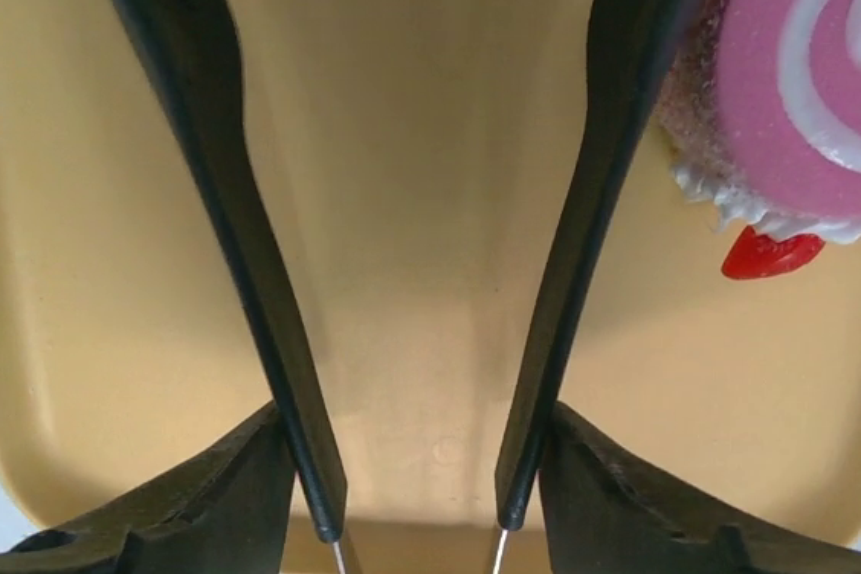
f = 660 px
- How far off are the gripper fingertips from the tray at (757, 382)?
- Roughly 9 cm.
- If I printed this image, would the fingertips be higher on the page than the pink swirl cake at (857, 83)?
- No.
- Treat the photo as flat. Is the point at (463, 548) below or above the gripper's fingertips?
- In the photo, the point at (463, 548) is below the gripper's fingertips.
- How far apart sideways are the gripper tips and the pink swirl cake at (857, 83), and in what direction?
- It's 7 cm to the right.
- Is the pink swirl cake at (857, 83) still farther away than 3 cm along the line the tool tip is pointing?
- no
